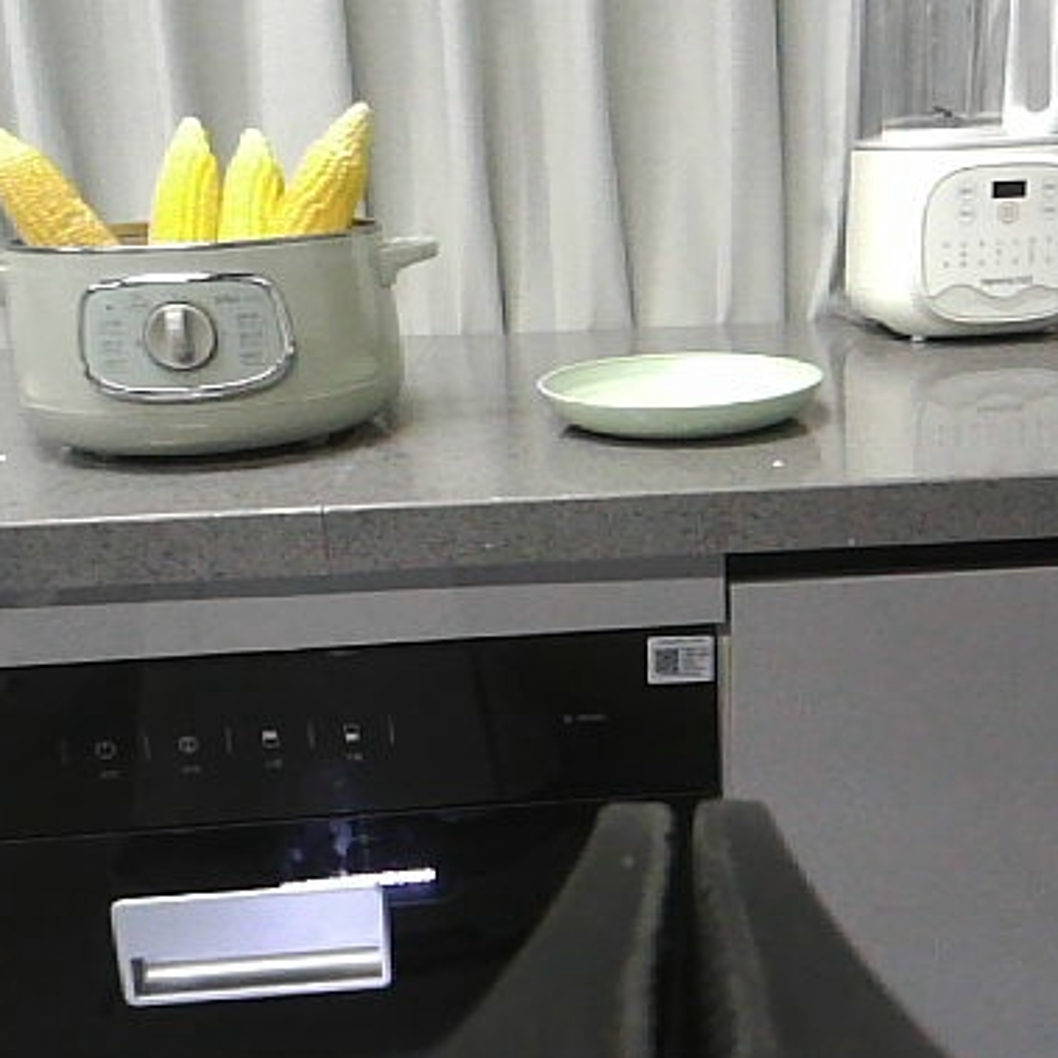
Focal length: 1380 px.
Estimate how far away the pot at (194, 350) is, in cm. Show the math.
Actual span ≈ 12.2 cm
Opposite edges: (192, 248), (197, 451)
Span in pixels = √((197 − 192)² + (451 − 248)²) = 203 px
Depth = focal length × actual span / span in pixels = 1380 × 12.2 / 203 = 82.9 cm
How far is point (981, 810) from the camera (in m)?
0.872
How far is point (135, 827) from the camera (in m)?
0.824
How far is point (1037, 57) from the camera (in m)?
1.183
